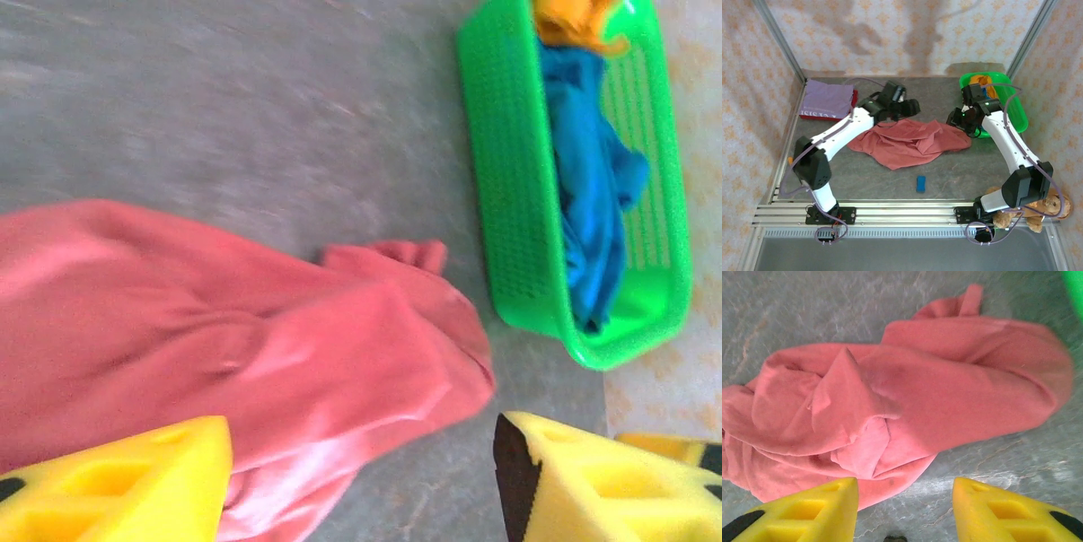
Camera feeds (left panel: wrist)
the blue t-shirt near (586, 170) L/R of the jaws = Right.
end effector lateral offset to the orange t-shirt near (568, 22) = 17.7 centimetres right.
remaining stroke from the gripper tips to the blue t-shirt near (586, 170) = 28.1 centimetres.
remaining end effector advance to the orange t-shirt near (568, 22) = 36.7 centimetres.
